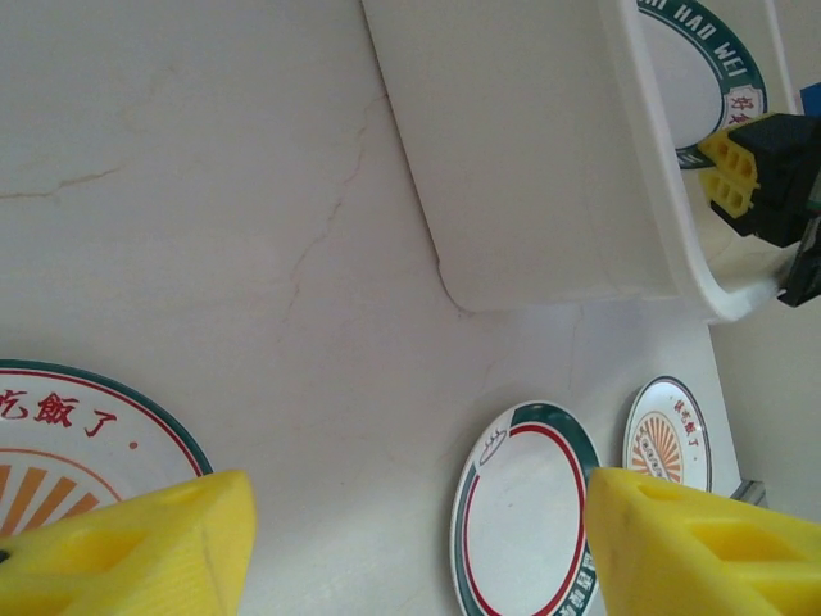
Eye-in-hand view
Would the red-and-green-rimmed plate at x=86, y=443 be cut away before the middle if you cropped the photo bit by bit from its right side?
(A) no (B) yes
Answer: A
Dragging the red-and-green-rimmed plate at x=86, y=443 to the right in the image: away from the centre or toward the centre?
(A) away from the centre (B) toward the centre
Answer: B
